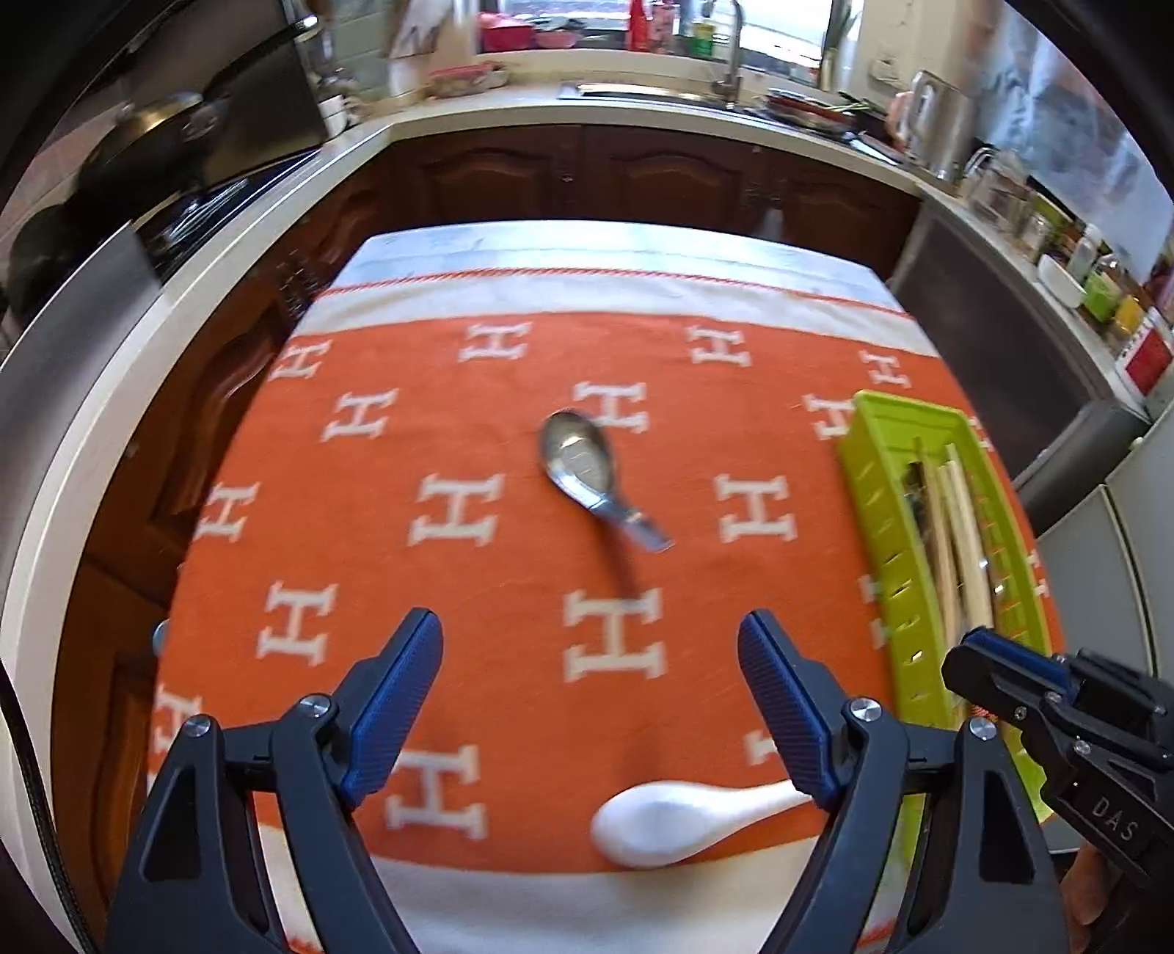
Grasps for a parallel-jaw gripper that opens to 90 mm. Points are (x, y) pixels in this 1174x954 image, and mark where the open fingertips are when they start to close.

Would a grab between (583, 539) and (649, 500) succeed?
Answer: Yes

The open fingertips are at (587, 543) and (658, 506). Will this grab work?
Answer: Yes

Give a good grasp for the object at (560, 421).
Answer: [[519, 489], [636, 440]]

